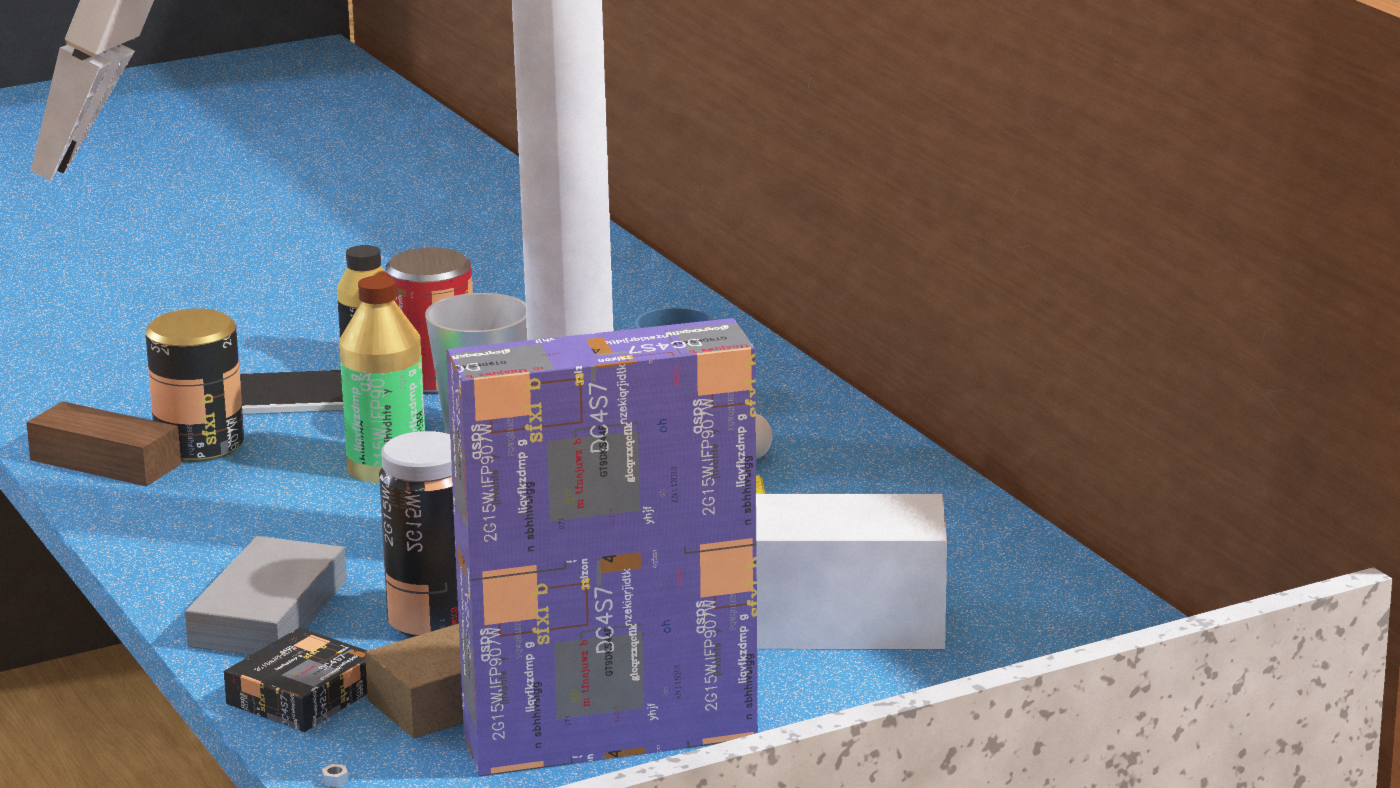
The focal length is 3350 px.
Looking through the camera, the bottle seen at column 379, row 377 is about 8.8 feet away.
The box seen at column 605, row 543 is at a depth of 7.3 feet.
In camera coordinates, the block seen at column 104, row 443 has a depth of 8.9 feet.
The z-distance from the camera to point column 341, row 620 is 8.2 feet.
Point column 613, row 389 lies at roughly 7.2 feet from the camera.
From the lens, point column 416, row 467 is about 7.9 feet away.
